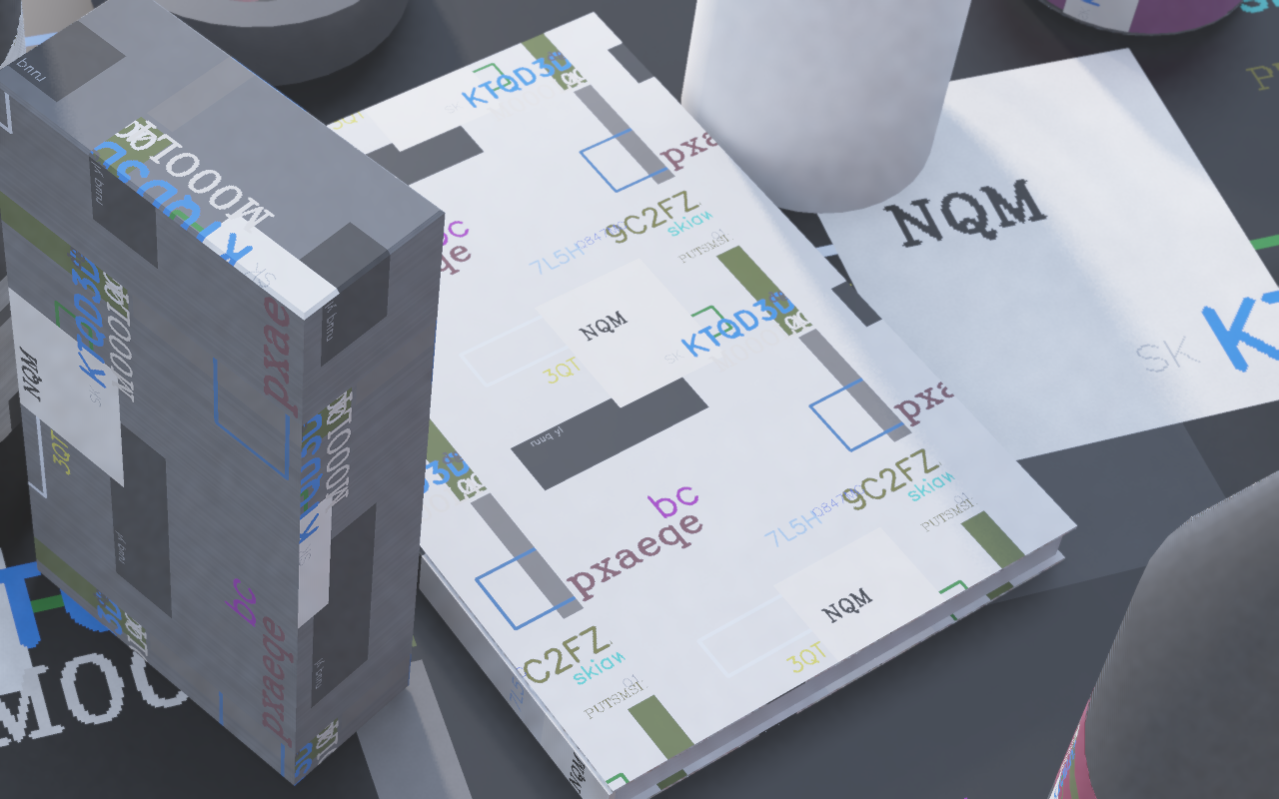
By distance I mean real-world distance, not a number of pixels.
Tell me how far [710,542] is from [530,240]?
4.27 inches

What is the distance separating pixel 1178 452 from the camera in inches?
30.43

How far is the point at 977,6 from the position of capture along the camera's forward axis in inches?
34.44

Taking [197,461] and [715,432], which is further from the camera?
[715,432]

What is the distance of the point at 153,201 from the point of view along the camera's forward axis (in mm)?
560

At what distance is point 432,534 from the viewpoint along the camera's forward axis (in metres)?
0.712

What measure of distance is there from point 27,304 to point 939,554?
24.0 centimetres

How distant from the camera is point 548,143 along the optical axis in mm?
799

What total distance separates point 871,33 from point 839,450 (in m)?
0.112

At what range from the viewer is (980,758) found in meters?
0.706

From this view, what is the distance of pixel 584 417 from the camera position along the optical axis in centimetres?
74.0

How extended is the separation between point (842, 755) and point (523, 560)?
0.092m

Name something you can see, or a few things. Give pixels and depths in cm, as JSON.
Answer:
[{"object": "book", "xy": [670, 427], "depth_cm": 74.1}]

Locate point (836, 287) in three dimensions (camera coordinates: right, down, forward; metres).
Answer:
(0.054, -0.031, 0.777)

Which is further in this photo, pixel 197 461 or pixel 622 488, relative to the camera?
pixel 622 488

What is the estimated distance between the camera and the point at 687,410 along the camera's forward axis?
0.745 m

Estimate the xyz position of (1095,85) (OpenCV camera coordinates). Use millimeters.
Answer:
(137, -94, 859)

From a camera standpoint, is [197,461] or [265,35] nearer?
[197,461]
